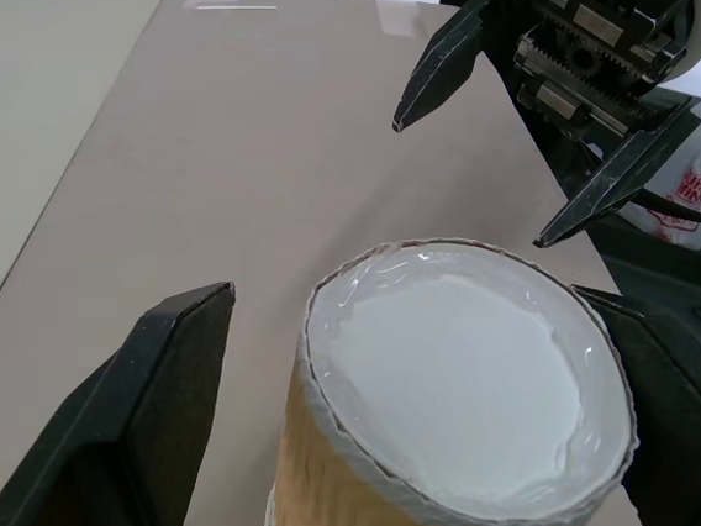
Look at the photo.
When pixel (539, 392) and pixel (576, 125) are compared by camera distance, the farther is pixel (576, 125).
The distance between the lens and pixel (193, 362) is 7.6 centimetres.
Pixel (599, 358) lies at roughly 7.4 centimetres from the camera.
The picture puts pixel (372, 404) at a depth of 6.9 centimetres.
